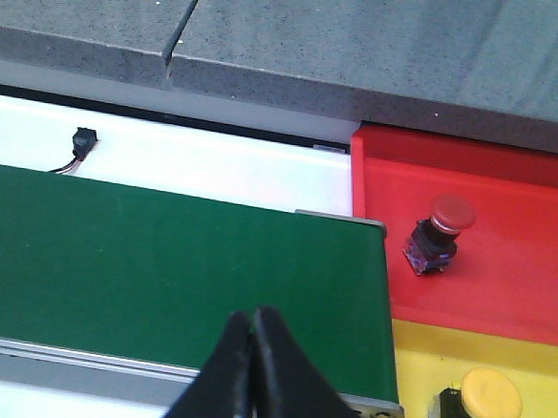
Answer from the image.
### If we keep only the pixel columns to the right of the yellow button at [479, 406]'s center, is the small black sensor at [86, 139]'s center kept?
No.

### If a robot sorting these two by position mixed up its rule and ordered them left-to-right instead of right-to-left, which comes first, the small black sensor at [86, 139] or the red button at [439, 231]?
The small black sensor.

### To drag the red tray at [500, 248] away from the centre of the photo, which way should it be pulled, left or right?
Right.

